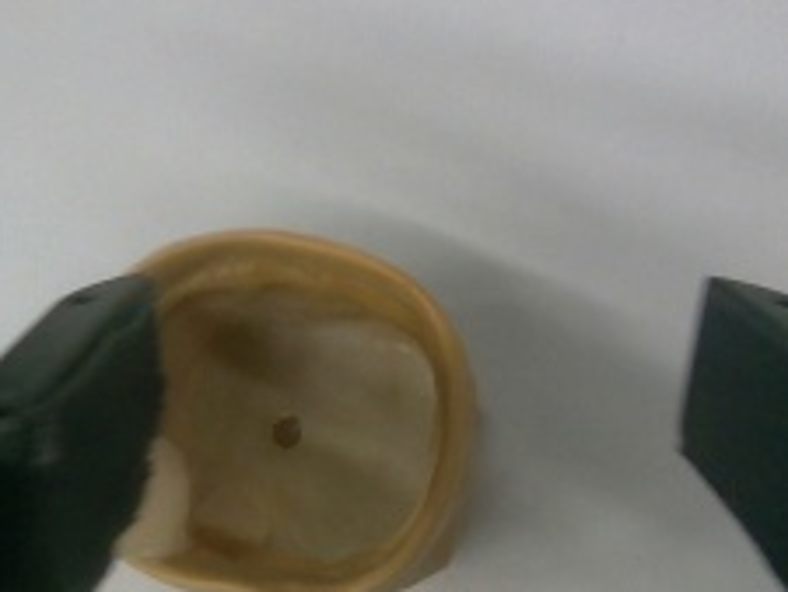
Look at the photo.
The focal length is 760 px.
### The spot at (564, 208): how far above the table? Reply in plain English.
It's 0 millimetres up.

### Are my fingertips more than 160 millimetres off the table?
no

